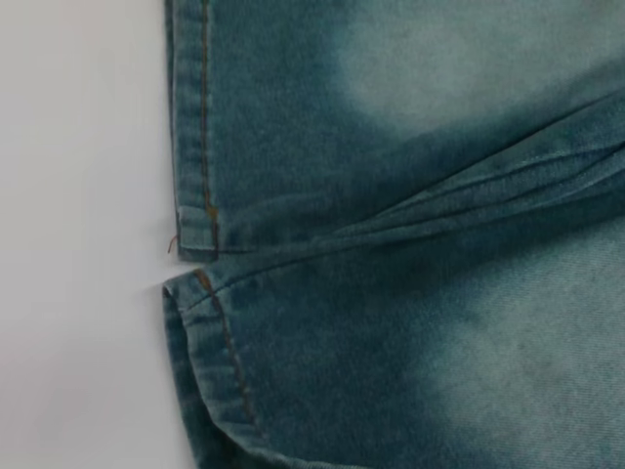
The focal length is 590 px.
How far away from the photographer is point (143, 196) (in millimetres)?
273

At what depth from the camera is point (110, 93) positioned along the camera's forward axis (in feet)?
0.962

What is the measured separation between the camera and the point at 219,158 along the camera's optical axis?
27.8cm

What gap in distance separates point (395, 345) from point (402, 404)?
0.022 meters

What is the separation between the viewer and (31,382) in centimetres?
24.4

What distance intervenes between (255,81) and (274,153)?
0.043m

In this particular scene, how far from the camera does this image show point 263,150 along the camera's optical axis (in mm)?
278

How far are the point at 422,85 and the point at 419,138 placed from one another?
1.29 inches

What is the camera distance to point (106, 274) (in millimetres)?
260

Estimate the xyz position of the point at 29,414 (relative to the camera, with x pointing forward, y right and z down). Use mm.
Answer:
(239, -110, 71)

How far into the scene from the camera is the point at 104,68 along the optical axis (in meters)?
0.298

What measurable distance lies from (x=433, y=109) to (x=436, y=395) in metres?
0.134

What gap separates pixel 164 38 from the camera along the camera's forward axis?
305mm

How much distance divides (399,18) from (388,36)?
1.3 cm

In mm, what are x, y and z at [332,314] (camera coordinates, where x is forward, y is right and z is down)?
(245, 11, 32)

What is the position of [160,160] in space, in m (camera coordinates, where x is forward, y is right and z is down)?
(0.280, -0.068, -0.036)

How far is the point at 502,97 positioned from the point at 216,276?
15.6 centimetres

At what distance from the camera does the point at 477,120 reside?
275mm
